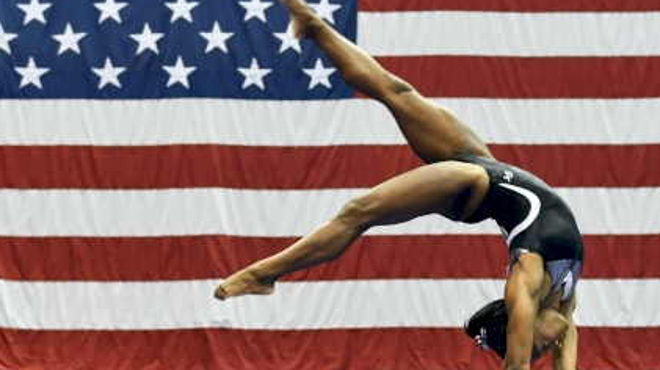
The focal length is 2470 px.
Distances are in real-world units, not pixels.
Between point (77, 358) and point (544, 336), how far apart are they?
5.77 m

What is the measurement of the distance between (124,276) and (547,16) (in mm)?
3424

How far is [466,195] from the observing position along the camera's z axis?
35.7ft

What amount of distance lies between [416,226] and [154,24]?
2300mm

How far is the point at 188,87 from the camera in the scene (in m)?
16.7

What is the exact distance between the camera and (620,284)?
16.4 metres

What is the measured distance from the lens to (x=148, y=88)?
1671 centimetres

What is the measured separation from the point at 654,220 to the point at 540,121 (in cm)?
102

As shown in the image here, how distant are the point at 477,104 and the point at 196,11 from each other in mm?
2029

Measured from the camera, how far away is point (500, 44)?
16.9m

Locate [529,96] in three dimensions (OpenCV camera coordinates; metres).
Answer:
(1.35, -0.60, 16.73)

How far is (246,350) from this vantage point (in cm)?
1617

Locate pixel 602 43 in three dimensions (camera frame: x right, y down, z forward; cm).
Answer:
(187, -97, 1694)

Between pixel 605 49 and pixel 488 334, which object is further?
pixel 605 49

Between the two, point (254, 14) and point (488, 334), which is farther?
point (254, 14)

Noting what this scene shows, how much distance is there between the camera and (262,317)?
16.2 metres

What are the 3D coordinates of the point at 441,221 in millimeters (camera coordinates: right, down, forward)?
(739, 245, 16390)

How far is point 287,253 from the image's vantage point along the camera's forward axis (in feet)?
34.0

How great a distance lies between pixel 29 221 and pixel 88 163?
56 cm

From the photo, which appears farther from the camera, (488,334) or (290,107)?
(290,107)

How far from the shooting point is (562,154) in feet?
54.4
